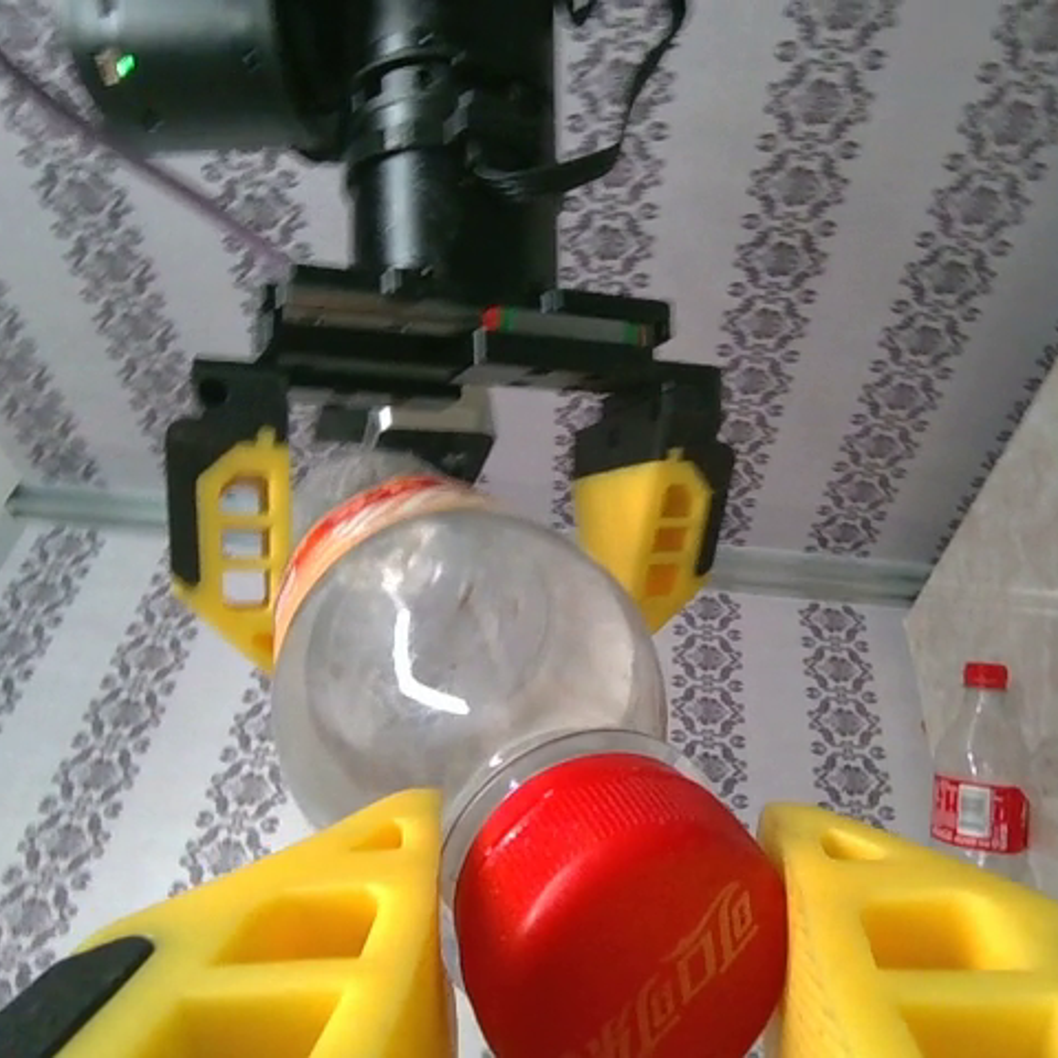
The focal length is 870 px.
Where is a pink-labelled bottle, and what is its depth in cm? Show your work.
Location: (979, 761)
Endpoints: (935, 771), (1026, 771)
Span in pixels = 1026 - 935 = 91 px
Physical span ~ 6.1 cm
Distance from the camera = focal length * physical span / span in pixels = 870 * 6.1 / 91 = 58.3 cm
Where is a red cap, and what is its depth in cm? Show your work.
Location: (620, 909)
Endpoints: (455, 905), (785, 905)
Span in pixels = 785 - 455 = 330 px
Physical span ~ 3.1 cm
Distance from the camera = focal length * physical span / span in pixels = 870 * 3.1 / 330 = 8.2 cm
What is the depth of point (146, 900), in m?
0.684
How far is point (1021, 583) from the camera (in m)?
0.655
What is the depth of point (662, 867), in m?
0.076
